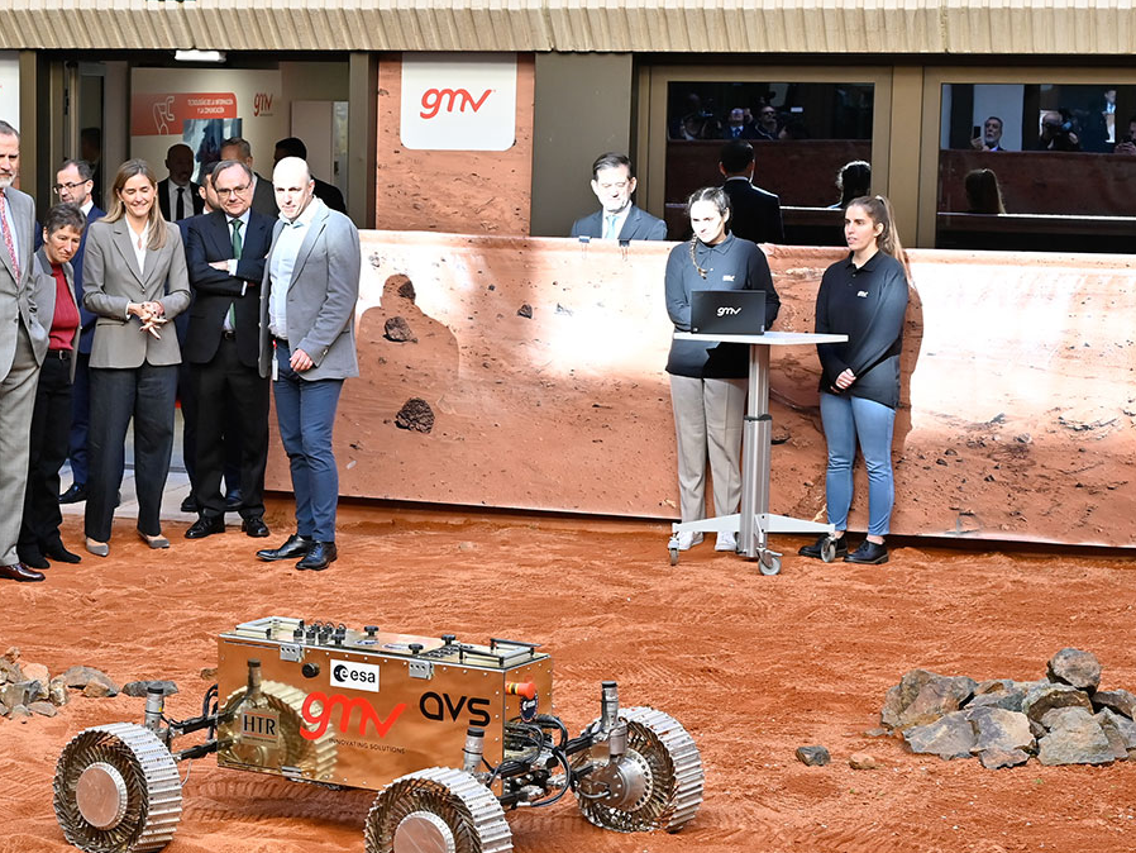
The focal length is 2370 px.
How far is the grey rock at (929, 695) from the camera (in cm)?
892.2
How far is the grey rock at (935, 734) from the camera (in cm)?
857.0
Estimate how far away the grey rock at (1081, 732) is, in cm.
841.4
